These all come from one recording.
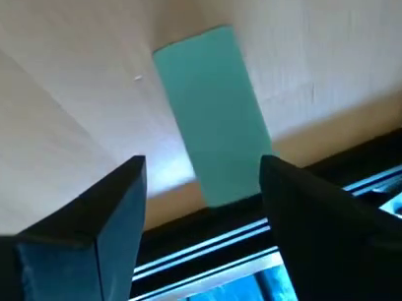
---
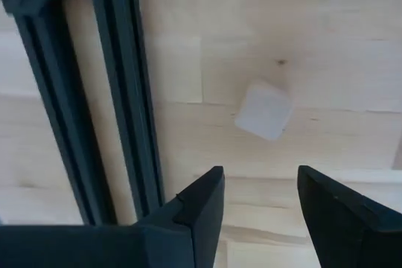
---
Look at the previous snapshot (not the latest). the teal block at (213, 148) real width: 1.1 inches
